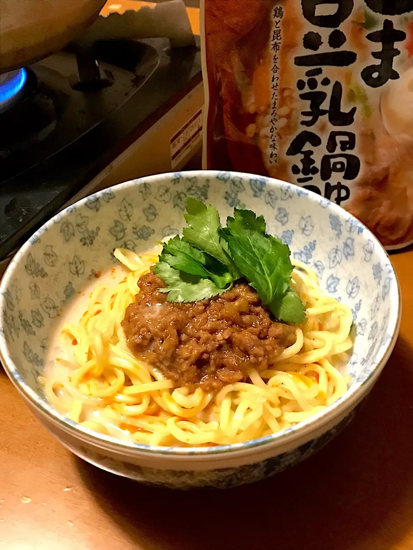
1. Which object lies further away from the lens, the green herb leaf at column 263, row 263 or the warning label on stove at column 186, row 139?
The warning label on stove
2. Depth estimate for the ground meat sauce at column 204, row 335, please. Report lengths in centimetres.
32.8 centimetres
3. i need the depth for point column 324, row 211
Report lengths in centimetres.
37.7 centimetres
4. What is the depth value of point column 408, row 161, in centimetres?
38.7 centimetres
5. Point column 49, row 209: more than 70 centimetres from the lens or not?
No
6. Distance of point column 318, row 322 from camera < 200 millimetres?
No
